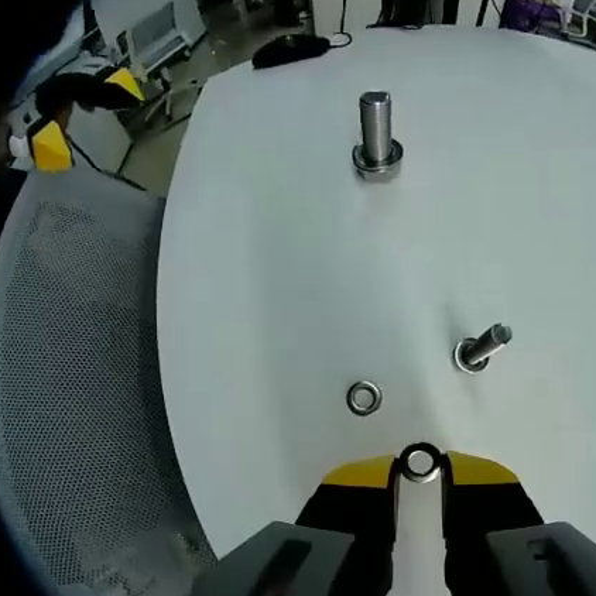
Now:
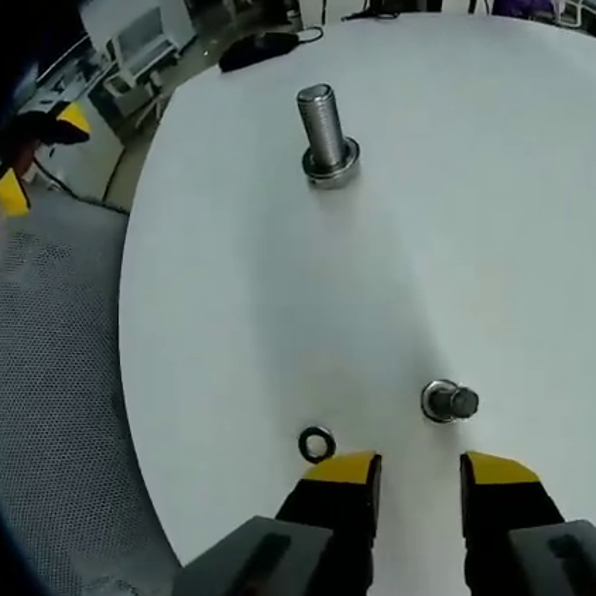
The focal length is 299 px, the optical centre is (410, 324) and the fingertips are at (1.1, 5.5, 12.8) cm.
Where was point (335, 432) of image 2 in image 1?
[379, 386]
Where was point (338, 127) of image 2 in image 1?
[388, 128]
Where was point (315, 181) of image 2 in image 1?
[363, 173]
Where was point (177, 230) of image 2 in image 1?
[221, 210]
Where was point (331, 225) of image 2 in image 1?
[374, 213]
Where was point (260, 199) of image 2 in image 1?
[308, 186]
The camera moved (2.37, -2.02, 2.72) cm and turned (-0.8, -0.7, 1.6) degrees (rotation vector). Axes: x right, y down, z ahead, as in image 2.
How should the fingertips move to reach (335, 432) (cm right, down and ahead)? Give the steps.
In image 1: (379, 386)
Lens distortion: too large to triangulate
Depth ≈ 13.6 cm
Right of the camera ≈ -3.7 cm
Down from the camera ≈ 5.3 cm
From the fingertips = (right, down, depth) - fingertips = (-3.7, 5.3, 13.6) - (1.1, 5.5, 12.8) = (-4.8, -0.2, 0.8) cm
Between the fingers? maybe
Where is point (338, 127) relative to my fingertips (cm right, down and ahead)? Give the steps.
In image 1: (388, 128)
Lens distortion: too large to triangulate
Depth ≈ 13.4 cm
Right of the camera ≈ -3.9 cm
Down from the camera ≈ -10.8 cm
From the fingertips = (right, down, depth) - fingertips = (-3.9, -10.8, 13.4) - (1.1, 5.5, 12.8) = (-5.0, -16.3, 0.6) cm
Between the fingers? no
